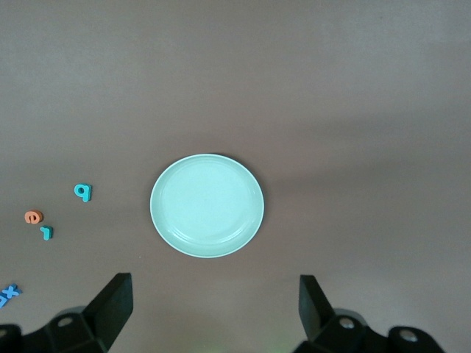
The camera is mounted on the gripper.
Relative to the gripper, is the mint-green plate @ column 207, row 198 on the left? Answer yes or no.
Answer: Yes
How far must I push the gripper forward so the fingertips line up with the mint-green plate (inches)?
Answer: 13.9 inches
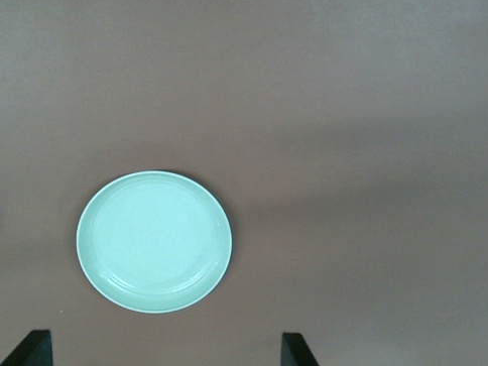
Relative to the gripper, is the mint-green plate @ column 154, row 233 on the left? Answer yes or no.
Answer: Yes
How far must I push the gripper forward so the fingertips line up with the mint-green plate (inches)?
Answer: 14.0 inches
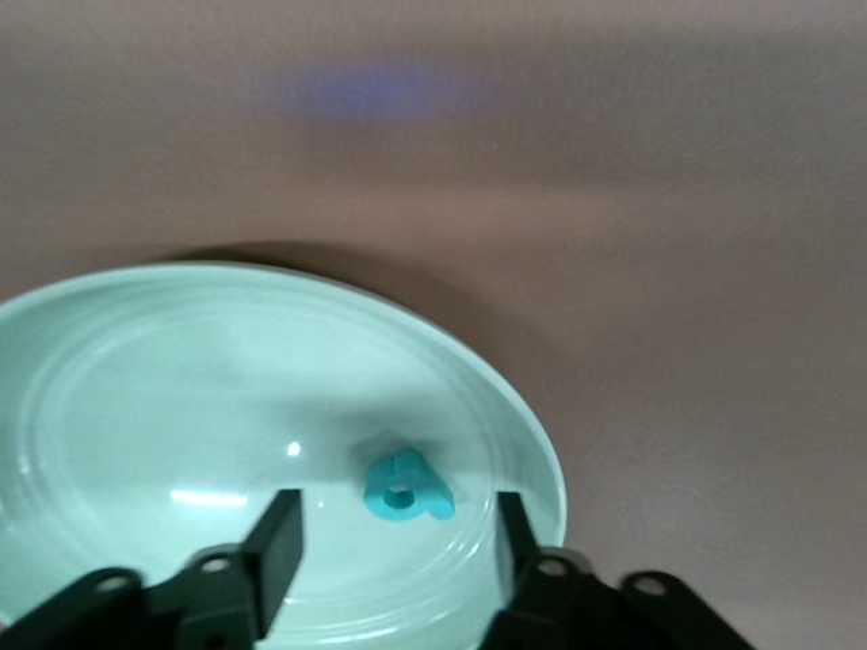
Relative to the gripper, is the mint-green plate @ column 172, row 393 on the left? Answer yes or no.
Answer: Yes
